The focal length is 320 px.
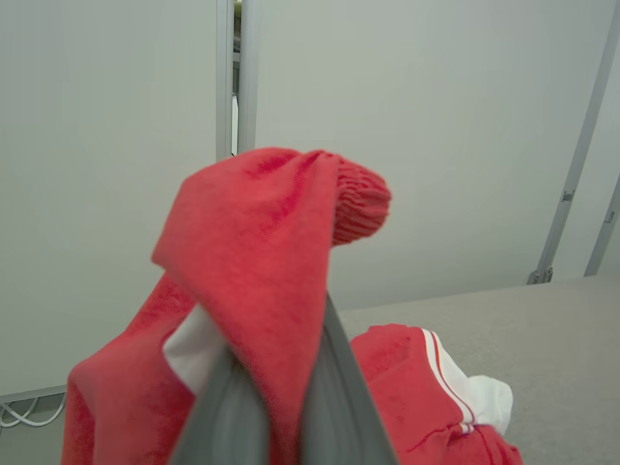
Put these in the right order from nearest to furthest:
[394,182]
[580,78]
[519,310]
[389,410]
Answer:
[389,410], [519,310], [394,182], [580,78]

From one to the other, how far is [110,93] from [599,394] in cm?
79.3

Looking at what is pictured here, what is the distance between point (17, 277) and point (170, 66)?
18.52 inches

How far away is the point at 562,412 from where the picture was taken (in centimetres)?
32.6

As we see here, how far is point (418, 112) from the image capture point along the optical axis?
2.525 feet

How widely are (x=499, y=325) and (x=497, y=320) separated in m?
0.017

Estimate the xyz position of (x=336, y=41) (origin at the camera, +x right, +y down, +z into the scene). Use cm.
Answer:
(5.2, -38.5, 63.1)

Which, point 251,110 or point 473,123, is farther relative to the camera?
point 473,123

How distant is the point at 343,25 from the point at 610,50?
36.22 inches

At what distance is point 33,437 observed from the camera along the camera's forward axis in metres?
0.585

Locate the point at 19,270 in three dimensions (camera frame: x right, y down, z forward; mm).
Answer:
(-526, 70, 525)

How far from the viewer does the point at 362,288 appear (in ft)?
2.929

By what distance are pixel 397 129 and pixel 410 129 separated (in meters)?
0.038

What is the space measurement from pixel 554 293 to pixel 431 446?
0.560m

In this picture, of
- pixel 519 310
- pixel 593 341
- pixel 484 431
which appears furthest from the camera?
pixel 519 310

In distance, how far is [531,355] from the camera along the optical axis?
411mm

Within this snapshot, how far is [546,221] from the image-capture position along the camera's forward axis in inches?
45.51

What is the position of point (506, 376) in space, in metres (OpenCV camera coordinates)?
(0.221, 0.164, 0.366)

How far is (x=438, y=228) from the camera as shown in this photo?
0.935m

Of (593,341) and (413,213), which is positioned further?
(413,213)

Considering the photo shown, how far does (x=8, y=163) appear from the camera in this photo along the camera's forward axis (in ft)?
1.542

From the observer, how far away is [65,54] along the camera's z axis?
459 mm

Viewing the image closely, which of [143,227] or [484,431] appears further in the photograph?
[143,227]
